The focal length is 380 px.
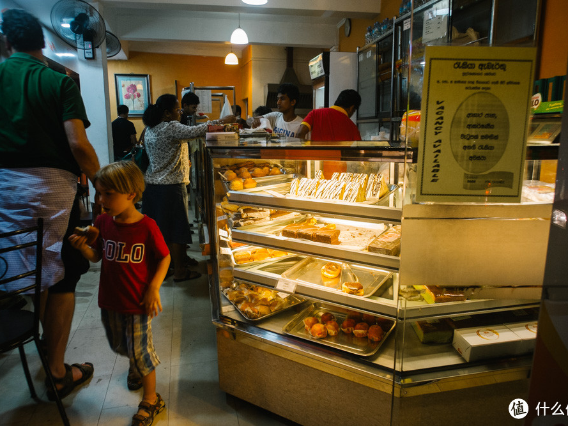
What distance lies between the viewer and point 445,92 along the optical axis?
1069 millimetres

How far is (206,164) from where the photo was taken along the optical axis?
2162 mm

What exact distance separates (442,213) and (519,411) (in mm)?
826

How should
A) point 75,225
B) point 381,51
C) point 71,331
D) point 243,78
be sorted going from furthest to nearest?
point 243,78 → point 381,51 → point 71,331 → point 75,225

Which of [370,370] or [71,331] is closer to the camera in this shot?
[370,370]

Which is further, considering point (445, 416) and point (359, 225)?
point (359, 225)

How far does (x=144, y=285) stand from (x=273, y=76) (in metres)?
9.57

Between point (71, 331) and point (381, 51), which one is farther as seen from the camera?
point (381, 51)

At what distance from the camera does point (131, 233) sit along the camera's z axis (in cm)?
198

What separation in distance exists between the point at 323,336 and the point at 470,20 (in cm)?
326

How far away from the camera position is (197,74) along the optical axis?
39.0 feet

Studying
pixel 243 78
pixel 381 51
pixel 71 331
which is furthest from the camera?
pixel 243 78

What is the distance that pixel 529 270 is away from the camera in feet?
4.73

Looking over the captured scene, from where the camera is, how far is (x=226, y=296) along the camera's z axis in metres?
2.30

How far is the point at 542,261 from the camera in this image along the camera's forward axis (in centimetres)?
144

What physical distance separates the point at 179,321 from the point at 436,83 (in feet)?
9.48

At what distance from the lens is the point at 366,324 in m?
1.96

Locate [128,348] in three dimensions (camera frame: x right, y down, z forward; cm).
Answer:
(-84, 73, 207)

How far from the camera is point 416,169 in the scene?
4.20ft

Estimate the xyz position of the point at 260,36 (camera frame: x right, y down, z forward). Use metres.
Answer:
(-0.51, -4.00, 8.55)

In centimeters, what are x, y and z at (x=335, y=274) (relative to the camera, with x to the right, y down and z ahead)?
(29, 35, 212)

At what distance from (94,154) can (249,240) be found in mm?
1069

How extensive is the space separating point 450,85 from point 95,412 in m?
2.45
